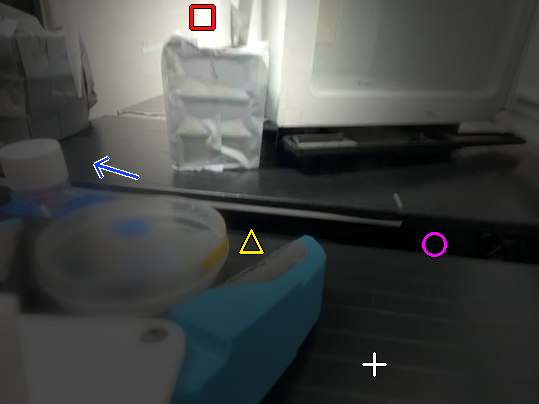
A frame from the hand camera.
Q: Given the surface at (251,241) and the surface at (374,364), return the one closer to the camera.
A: surface at (374,364)
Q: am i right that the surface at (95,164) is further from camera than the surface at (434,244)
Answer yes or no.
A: yes
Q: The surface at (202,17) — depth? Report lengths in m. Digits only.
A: 0.320
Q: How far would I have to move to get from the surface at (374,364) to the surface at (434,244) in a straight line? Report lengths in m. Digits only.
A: 0.180
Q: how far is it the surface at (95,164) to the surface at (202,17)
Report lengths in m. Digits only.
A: 0.182
